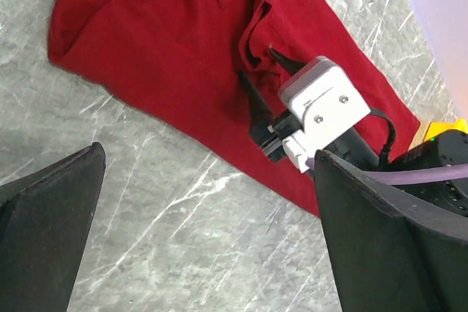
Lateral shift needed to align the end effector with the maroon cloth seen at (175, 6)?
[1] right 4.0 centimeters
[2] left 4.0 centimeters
2
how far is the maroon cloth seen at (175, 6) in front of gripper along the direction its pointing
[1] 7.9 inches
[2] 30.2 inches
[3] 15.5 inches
1
